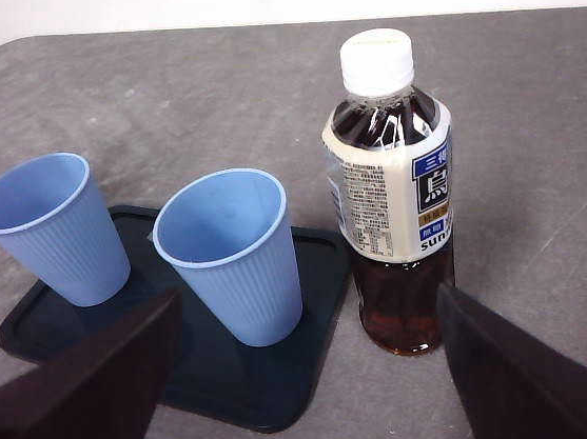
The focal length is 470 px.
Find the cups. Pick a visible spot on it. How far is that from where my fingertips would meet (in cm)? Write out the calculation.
Where the fingertips would meet: pixel (312, 300), depth ≈ 12.3 cm
Cups: pixel (53, 225), depth ≈ 31.7 cm
Forward = object depth − fingertip depth = 31.7 − 12.3 = 19.4 cm
Right of the fingertips ≈ -17.1 cm
Down from the fingertips ≈ -0.4 cm
Total distance = √(forward² + right² + down²) = √(19.4² + (-17.1)² + (-0.4)²) = 25.9 cm
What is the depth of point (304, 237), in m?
0.400
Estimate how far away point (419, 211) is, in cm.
22.5
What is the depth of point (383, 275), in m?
0.261
